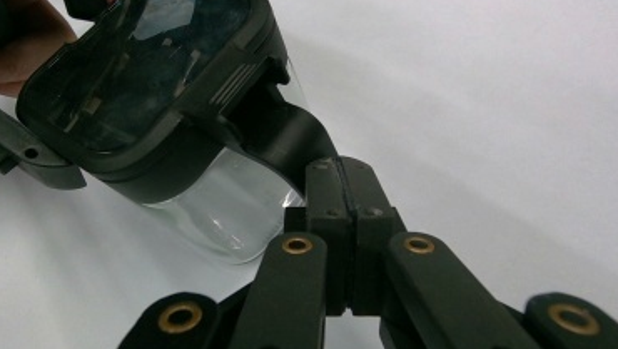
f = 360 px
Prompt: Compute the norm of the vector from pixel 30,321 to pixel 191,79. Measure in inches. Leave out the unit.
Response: 6.4

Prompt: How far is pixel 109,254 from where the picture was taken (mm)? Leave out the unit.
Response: 186

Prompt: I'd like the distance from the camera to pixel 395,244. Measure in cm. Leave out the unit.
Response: 7.1

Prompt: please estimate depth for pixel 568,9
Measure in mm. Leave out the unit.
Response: 186

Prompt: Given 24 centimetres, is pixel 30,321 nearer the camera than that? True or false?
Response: True.

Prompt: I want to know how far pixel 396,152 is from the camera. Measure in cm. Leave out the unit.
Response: 17.1

